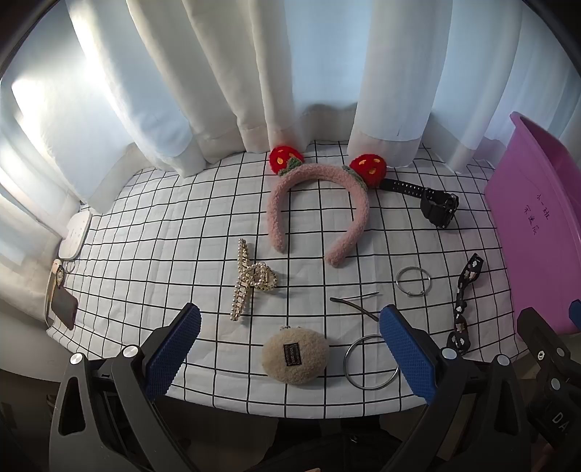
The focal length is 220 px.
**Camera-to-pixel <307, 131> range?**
375 mm

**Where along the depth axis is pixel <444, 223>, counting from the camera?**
272 mm

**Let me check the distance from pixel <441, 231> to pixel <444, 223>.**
29 mm

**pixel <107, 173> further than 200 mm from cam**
yes

